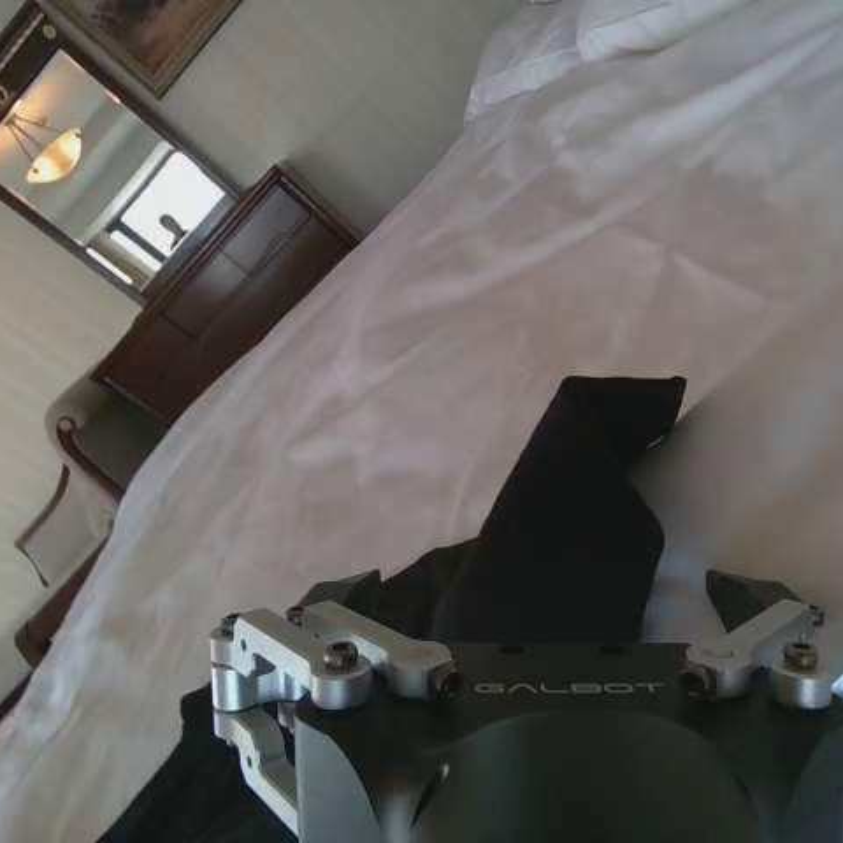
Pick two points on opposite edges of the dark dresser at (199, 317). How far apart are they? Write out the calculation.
Actual size ≈ 115.1 cm
Endpoints: (122, 395), (316, 201)
Size in pixels = √((316 - 122)² + (395 - 201)²) = 274 px
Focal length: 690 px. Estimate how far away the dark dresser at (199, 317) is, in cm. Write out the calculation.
Distance from the camera = focal length × actual size / size in pixels = 690 × 115.1 / 274 = 289.9 cm
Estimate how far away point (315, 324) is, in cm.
102.7
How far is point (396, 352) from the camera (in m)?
0.60
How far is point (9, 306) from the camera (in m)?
3.08
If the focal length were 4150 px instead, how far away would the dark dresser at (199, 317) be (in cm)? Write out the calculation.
Distance from the camera = focal length × actual size / size in pixels = 4150 × 115.1 / 274 = 1743.3 cm
